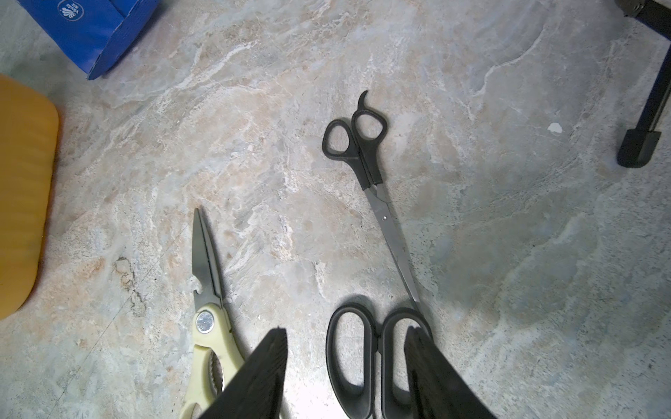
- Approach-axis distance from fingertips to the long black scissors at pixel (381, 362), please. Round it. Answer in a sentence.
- The forward distance from the fingertips along the tool axis to the long black scissors at pixel (381, 362) is 0.03 m.
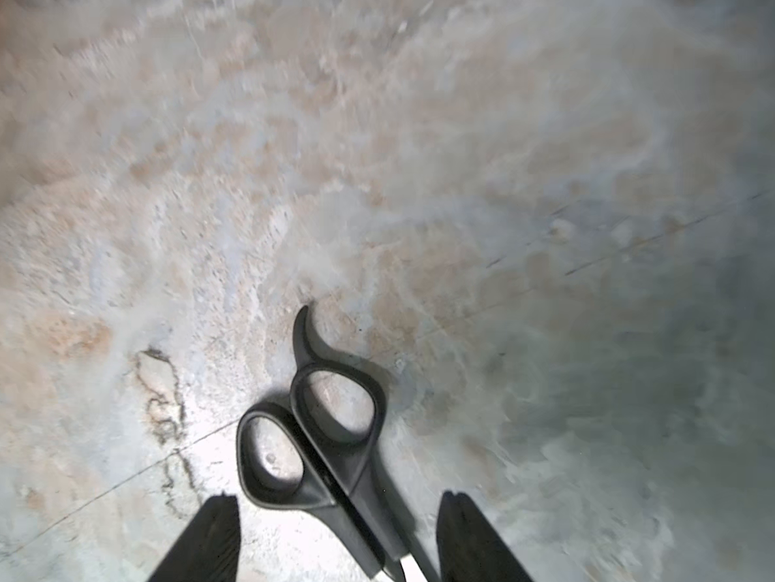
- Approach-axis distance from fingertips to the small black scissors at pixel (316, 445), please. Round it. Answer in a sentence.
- The forward distance from the fingertips along the tool axis to the small black scissors at pixel (316, 445) is 0.04 m.
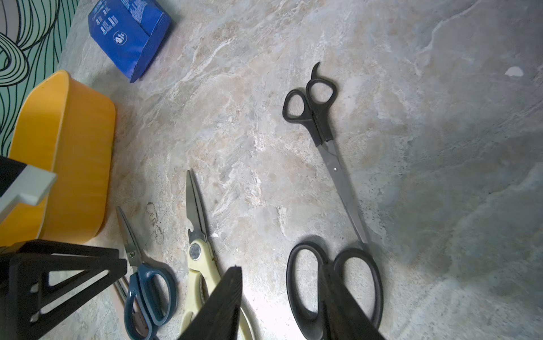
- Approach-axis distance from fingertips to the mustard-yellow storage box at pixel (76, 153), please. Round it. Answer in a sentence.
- The forward distance from the fingertips along the tool axis to the mustard-yellow storage box at pixel (76, 153) is 0.17 m.
